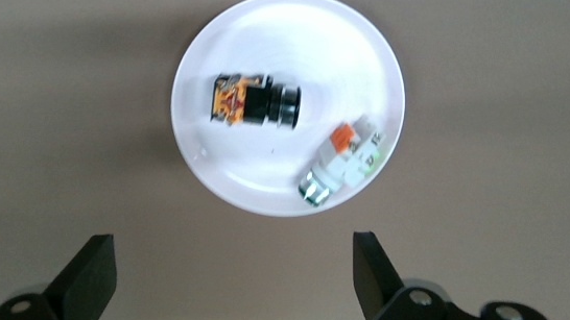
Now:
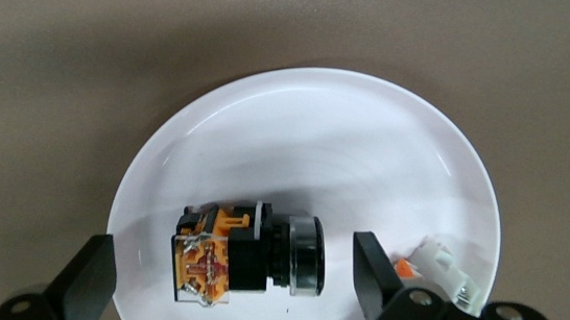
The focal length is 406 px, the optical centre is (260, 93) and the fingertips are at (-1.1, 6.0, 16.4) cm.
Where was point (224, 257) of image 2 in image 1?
[243, 97]
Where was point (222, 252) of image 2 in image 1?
[242, 94]
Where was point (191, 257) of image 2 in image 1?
[223, 96]
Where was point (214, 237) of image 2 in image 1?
[239, 84]
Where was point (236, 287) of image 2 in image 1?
[248, 115]
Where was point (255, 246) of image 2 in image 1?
[262, 91]
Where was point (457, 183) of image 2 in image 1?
[385, 82]
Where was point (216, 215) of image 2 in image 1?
[240, 77]
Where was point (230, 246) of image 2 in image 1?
[247, 90]
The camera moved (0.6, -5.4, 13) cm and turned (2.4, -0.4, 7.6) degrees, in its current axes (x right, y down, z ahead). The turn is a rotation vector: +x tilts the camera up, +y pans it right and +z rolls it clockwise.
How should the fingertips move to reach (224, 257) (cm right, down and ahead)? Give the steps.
Match in image 1: (243, 97)
Lens distortion: small
Corrected for the turn = (243, 97) rotated by (-2.4, 0.4, -7.6) degrees = (248, 116)
Shift in y = 116 - 257 = -141 px
Pixels from centre = 116 - 93 = 23 px
Depth = (focal length * move down - pixels from centre * move ahead) / shift = (406 * (-5.4) - 23 * 13) / (-141) = (-2192.4 - 299) / (-141) = -2491.4 / (-141) = 17.7 cm
Right of the camera = (x - centre x) * depth / focal length = (224 - 260) * 17.7 / 406 = -1.6 cm
Down from the camera = (y - centre y) * depth / focal length = (257 - 93) * 17.7 / 406 = 7.1 cm
Offset = (right, down, depth) - fingertips = (-1.6, 7.1, 17.7) - (-1.1, 6.0, 16.4) = (-0.5, 1.1, 1.3) cm
Between the fingers? maybe
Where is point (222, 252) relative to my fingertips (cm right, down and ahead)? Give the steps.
Match in image 1: (242, 94)
Lens distortion: small
Corrected for the turn = (242, 94) rotated by (-2.4, 0.4, -7.6) degrees = (246, 113)
Shift in y = 113 - 252 = -139 px
Pixels from centre = 113 - 93 = 20 px
Depth = (focal length * move down - pixels from centre * move ahead) / shift = (406 * (-5.4) - 20 * 13) / (-139) = (-2192.4 - 260) / (-139) = -2452.4 / (-139) = 17.6 cm
Right of the camera = (x - centre x) * depth / focal length = (222 - 260) * 17.6 / 406 = -1.6 cm
Down from the camera = (y - centre y) * depth / focal length = (252 - 93) * 17.6 / 406 = 6.9 cm
Offset = (right, down, depth) - fingertips = (-1.6, 6.9, 17.6) - (-1.1, 6.0, 16.4) = (-0.5, 0.9, 1.2) cm
Between the fingers? maybe
